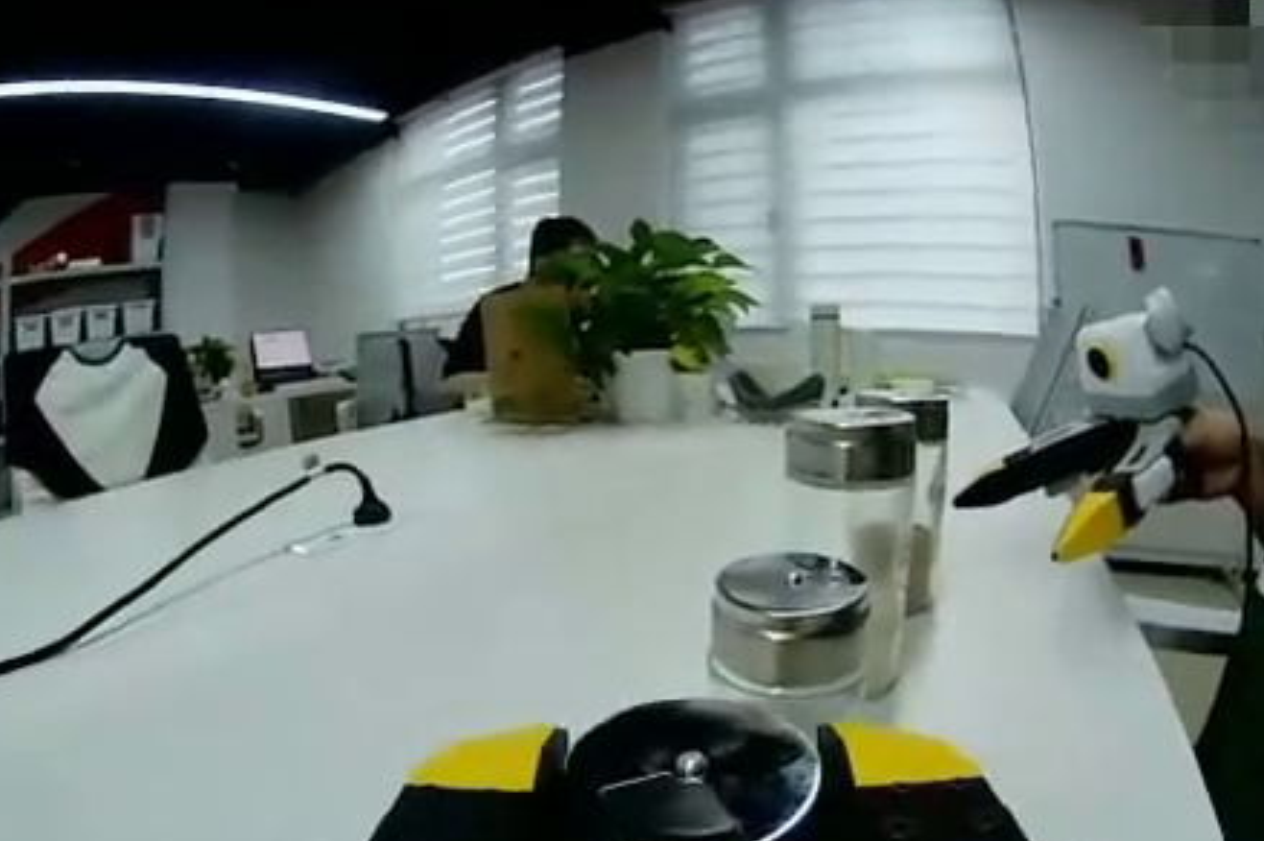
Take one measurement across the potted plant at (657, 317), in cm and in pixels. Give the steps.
Physical size ≈ 30.6 cm
Edges: (575, 355), (734, 282)
Apparent size = √((734 − 575)² + (355 − 282)²) = 175 px
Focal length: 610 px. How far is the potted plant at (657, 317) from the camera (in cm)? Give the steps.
Distance = focal length × physical size / apparent size = 610 × 30.6 / 175 = 106.7 cm
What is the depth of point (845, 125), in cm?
225.6
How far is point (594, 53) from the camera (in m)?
2.681
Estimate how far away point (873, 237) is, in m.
2.317
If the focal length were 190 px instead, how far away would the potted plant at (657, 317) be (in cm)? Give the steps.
Distance = focal length × physical size / apparent size = 190 × 30.6 / 175 = 33.2 cm
